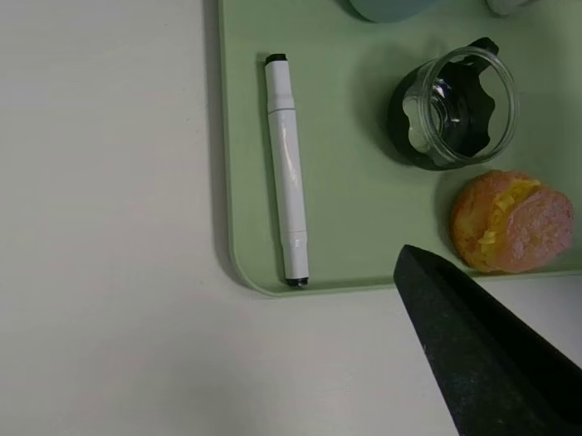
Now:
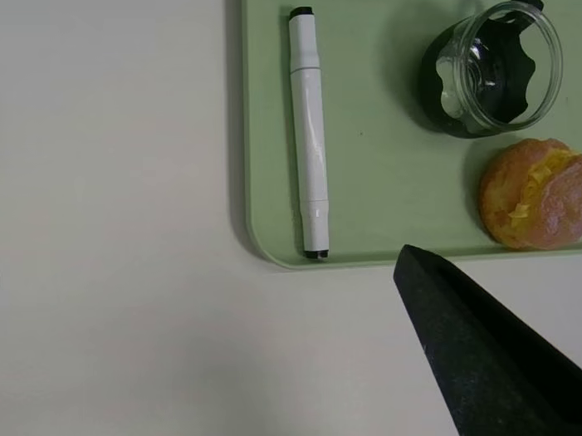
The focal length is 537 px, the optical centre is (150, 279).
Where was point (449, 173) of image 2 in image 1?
[421, 204]
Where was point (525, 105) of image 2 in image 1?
[487, 140]
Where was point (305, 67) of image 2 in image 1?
[282, 108]
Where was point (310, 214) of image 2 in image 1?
[290, 244]
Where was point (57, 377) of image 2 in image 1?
[52, 402]
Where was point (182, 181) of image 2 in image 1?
[168, 215]
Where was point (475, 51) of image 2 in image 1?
[439, 90]
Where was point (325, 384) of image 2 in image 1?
[310, 406]
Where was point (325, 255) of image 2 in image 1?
[306, 282]
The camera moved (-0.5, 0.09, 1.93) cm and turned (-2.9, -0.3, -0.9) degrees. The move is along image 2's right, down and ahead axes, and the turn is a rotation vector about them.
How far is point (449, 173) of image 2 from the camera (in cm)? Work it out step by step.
Same point in image 1: (421, 204)
Lens distortion: small
With the camera's turn undone = (421, 204) rotated by (2.9, 0.3, 0.9) degrees = (428, 180)
Parallax in x = 428 - 449 = -21 px
Pixels from centre = 428 - 150 = 278 px
Depth = (focal length * move right - pixels from centre * move ahead) / parallax = (537 * (-0.5) - 278 * 1.93) / (-21) = (-268.5 - 536.54) / (-21) = -805.04 / (-21) = 38.3 cm
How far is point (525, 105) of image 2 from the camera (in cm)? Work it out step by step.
Same point in image 1: (487, 140)
Lens distortion: small
With the camera's turn undone = (487, 140) rotated by (2.9, 0.3, 0.9) degrees = (498, 116)
Parallax in x = 498 - 525 = -27 px
Pixels from centre = 498 - 150 = 348 px
Depth = (focal length * move right - pixels from centre * move ahead) / parallax = (537 * (-0.5) - 348 * 1.93) / (-27) = (-268.5 - 671.64) / (-27) = -940.14 / (-27) = 34.8 cm
